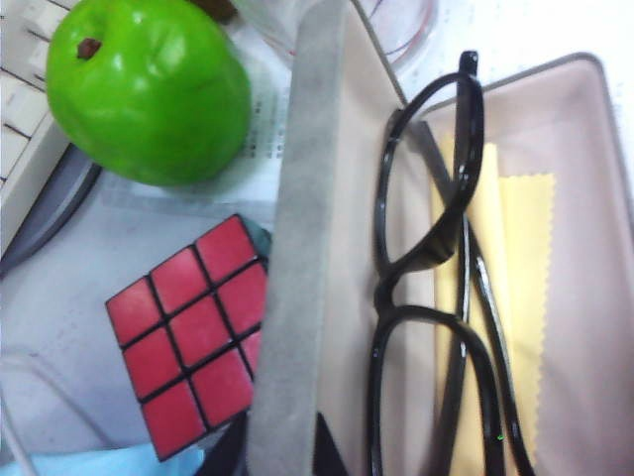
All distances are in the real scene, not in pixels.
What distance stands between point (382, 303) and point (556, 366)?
57 millimetres

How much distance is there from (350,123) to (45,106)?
18.1 cm

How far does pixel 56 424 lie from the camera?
215 mm

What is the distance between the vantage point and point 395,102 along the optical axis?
0.485 ft

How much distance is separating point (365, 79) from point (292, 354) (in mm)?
80

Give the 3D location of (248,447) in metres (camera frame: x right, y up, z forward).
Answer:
(-0.014, -0.038, 0.082)

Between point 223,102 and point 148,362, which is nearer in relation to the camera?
point 148,362

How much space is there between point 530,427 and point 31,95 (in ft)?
0.829

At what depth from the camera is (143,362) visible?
14.2 centimetres

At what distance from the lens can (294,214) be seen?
0.320ft

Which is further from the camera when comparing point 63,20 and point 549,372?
point 63,20

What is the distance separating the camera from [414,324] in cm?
12.6

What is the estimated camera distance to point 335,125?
0.103 m

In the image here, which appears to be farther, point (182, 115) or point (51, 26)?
point (51, 26)

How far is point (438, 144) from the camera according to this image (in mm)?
161

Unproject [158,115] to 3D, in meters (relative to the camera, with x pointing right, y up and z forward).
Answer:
(-0.062, 0.046, 0.167)

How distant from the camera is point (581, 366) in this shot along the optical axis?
12.8 centimetres

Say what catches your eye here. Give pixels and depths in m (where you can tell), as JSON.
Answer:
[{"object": "glasses", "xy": [426, 298]}, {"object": "grey case wall", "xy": [302, 249], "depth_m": 0.092}]
